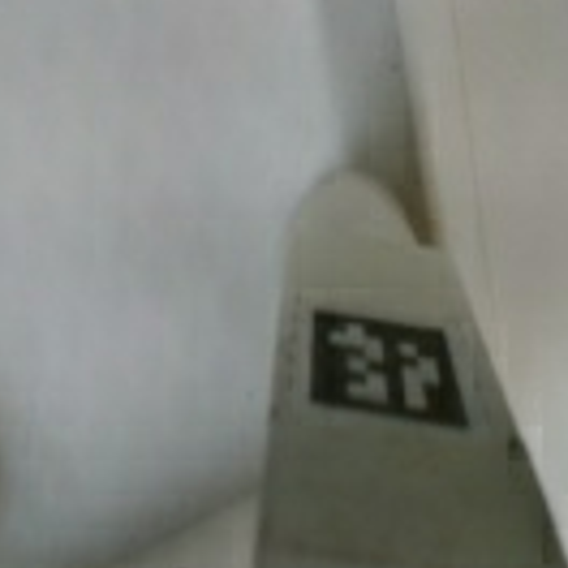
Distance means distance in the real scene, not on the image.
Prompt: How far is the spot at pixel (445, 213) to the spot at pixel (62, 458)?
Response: roughly 9.5 cm

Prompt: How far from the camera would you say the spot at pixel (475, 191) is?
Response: roughly 12.4 cm

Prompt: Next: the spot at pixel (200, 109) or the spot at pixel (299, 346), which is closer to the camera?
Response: the spot at pixel (299, 346)

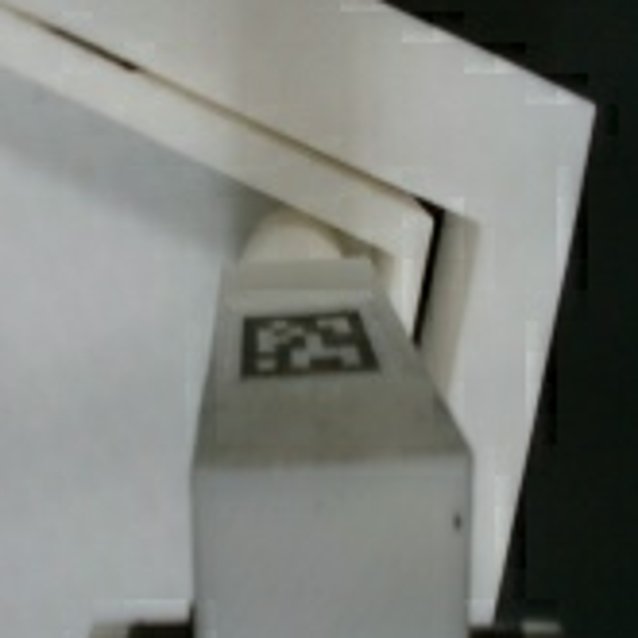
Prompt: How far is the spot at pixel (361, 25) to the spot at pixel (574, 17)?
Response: roughly 6.4 cm

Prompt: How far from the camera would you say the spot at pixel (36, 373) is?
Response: roughly 16.0 cm

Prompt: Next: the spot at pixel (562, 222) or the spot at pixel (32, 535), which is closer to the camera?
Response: the spot at pixel (562, 222)

